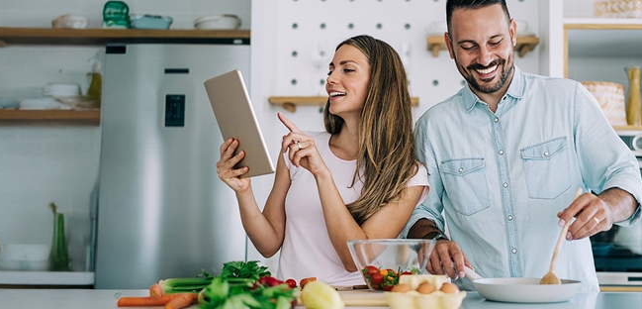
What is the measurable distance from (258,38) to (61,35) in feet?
3.91

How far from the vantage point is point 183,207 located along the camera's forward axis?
3.28 metres

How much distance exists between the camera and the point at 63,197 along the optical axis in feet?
12.9

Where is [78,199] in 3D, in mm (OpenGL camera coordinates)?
(-1425, -265, -3929)

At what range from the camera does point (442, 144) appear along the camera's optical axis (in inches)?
80.8

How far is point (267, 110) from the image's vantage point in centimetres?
336

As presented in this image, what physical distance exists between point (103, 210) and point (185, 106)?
2.15 ft

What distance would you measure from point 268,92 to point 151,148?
642mm

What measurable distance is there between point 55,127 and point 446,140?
2740 mm

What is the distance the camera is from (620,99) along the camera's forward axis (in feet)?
10.1

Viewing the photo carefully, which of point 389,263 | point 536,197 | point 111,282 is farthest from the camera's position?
point 111,282

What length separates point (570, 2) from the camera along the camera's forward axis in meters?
3.59

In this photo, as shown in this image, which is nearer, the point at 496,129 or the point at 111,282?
the point at 496,129

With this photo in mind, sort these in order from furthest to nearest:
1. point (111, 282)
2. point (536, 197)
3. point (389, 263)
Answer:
point (111, 282)
point (536, 197)
point (389, 263)

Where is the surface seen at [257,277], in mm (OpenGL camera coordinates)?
(-128, -248, -1353)

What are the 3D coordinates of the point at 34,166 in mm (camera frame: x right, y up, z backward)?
(-1712, -74, -3982)

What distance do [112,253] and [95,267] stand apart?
0.12 m

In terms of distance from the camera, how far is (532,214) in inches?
75.6

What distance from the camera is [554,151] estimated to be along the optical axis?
194 centimetres

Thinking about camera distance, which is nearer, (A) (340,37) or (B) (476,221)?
(B) (476,221)

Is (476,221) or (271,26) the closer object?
(476,221)

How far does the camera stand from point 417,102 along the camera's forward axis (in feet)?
10.8

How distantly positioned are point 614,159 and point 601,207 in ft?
1.40
